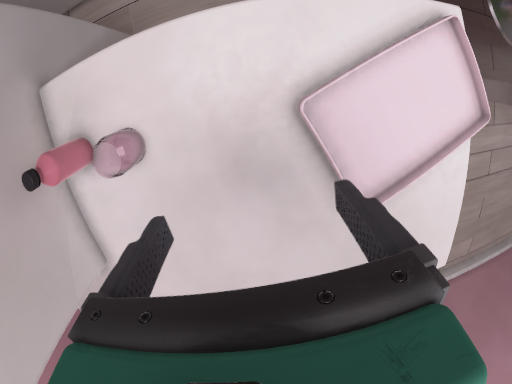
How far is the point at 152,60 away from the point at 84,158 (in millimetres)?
186

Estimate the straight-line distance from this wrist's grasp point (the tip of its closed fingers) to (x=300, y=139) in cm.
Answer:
22.3

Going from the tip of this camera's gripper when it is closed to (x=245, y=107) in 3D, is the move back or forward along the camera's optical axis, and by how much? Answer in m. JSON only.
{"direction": "forward", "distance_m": 0.172}

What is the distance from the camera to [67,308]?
29.2 centimetres

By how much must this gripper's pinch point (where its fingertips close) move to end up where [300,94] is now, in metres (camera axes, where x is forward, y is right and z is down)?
(0.165, 0.067, -0.150)

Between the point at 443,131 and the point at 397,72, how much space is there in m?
0.144

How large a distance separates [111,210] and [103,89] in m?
0.215

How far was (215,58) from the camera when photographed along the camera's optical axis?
29.4cm

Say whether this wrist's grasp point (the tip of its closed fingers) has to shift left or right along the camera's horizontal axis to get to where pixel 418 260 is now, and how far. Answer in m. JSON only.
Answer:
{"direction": "right", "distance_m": 0.050}

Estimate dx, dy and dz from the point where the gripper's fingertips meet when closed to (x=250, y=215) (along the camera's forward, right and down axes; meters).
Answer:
(0.244, -0.005, 0.025)

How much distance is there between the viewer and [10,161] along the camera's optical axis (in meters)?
0.231

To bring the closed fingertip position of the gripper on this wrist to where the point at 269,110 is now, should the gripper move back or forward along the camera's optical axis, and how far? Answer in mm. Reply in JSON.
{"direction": "forward", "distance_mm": 174}

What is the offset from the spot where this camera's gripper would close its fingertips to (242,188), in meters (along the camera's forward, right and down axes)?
(0.224, -0.017, -0.019)

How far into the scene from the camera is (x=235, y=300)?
0.060 m

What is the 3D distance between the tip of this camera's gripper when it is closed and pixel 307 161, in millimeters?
230

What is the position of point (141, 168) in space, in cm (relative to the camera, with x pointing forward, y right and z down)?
(35.9, -18.4, -3.8)

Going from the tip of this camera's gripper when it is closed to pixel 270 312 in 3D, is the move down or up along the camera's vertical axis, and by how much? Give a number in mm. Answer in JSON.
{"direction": "down", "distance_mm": 17}

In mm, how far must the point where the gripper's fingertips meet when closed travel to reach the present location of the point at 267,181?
222

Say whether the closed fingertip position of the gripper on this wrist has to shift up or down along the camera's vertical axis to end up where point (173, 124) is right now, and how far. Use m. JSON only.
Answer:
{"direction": "up", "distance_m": 0.112}

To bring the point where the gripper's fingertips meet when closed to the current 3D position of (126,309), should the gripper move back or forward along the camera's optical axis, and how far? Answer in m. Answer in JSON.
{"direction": "back", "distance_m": 0.090}
